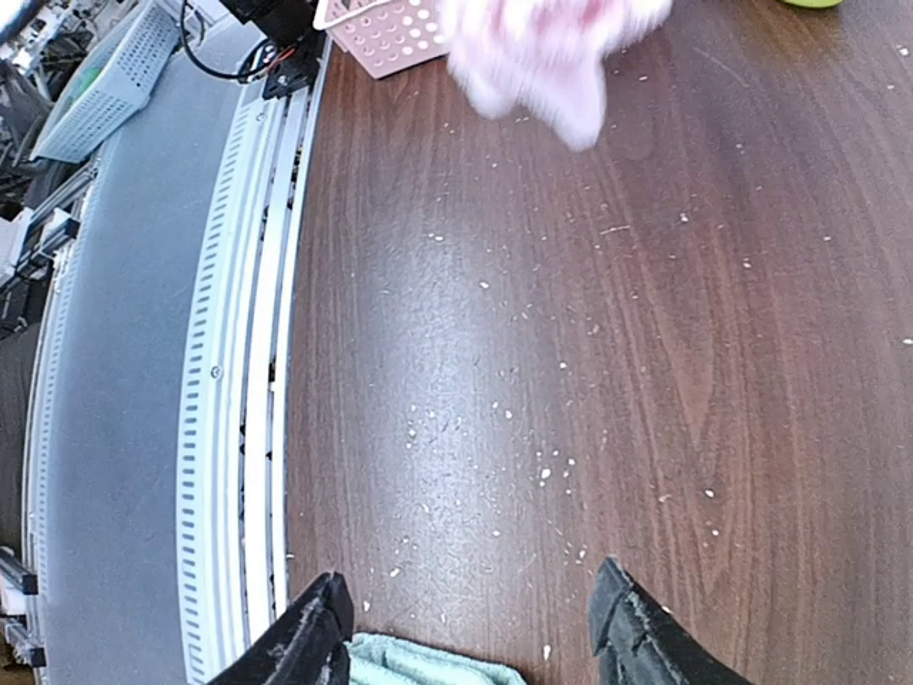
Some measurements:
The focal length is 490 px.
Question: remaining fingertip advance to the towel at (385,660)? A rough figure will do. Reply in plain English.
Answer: Ignoring sideways offset, the towel at (385,660) is ahead of the fingertips along the tool axis by 3in.

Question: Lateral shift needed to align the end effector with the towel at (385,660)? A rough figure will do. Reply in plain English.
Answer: To be in line with the towel at (385,660), the fingertips should slide 2in to the left.

